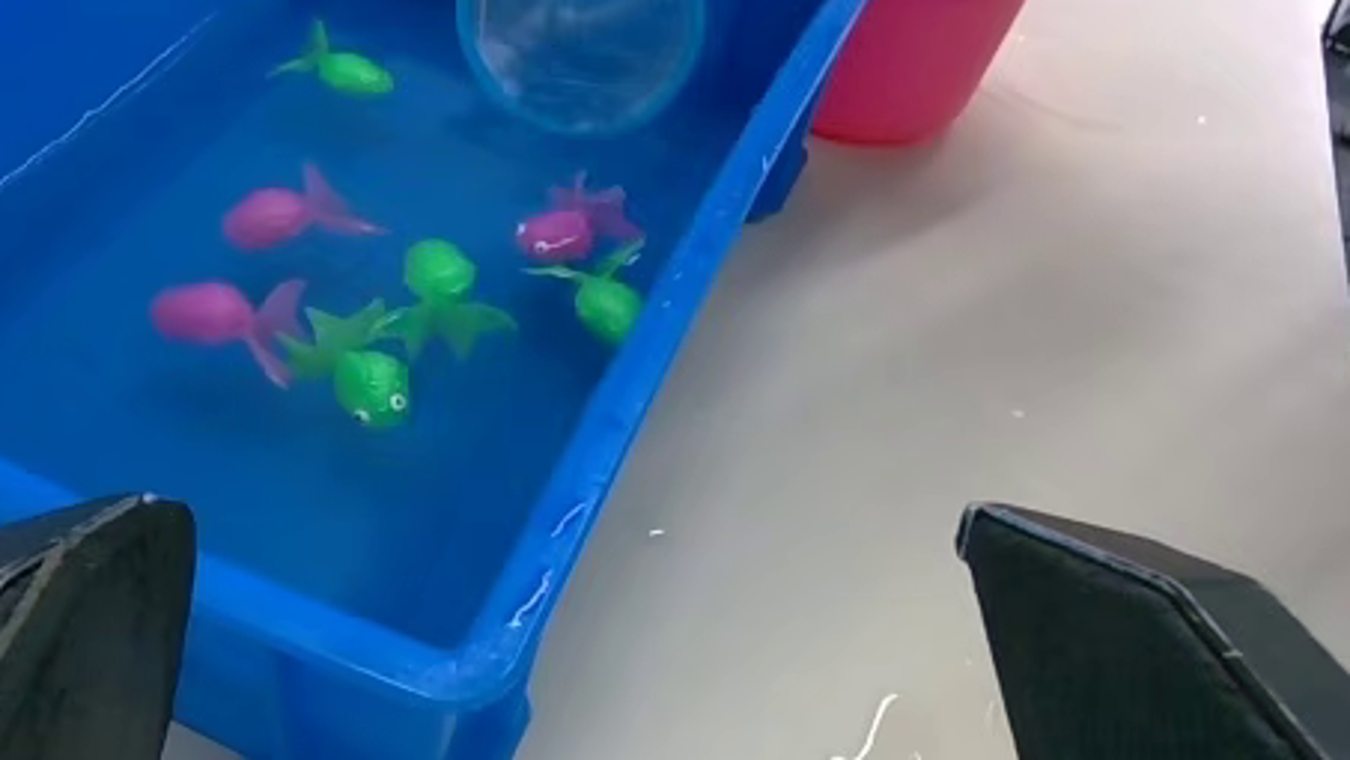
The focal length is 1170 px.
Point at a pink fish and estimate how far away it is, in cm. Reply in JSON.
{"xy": [210, 311], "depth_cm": 27.3}
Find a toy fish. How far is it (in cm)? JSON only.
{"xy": [442, 278], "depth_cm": 29.3}
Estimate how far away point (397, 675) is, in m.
0.17
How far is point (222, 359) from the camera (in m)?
0.29
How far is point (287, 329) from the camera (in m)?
0.29
